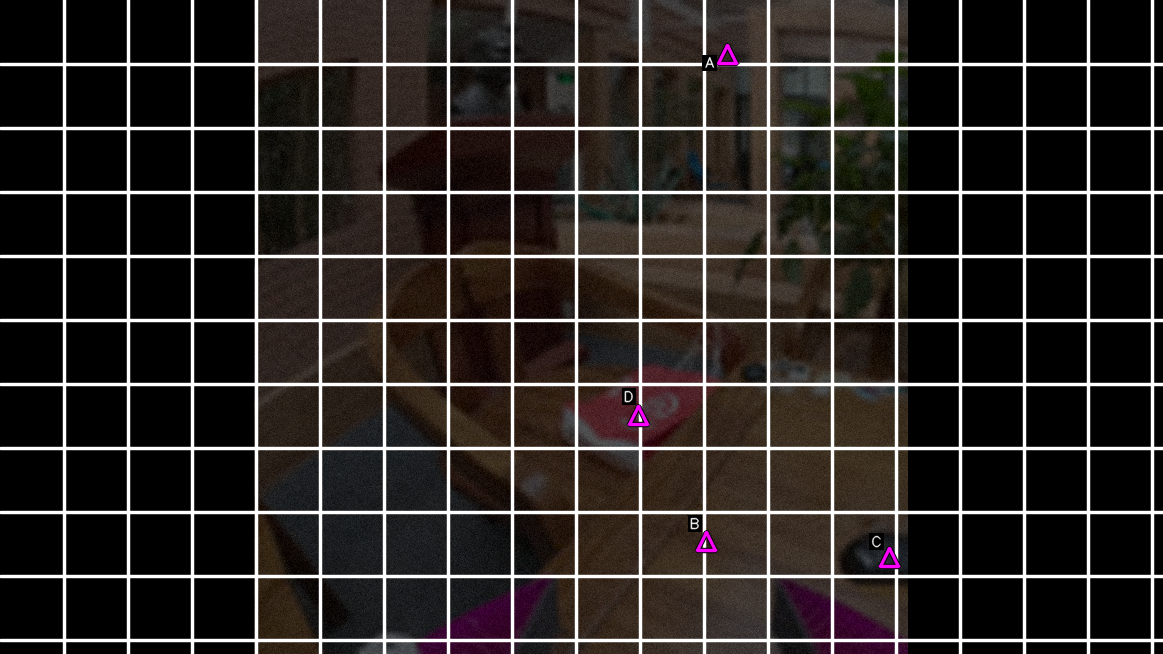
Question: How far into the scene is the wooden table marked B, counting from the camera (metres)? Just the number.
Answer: 0.41

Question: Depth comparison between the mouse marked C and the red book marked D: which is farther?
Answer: red book

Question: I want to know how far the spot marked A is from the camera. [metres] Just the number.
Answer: 6.41

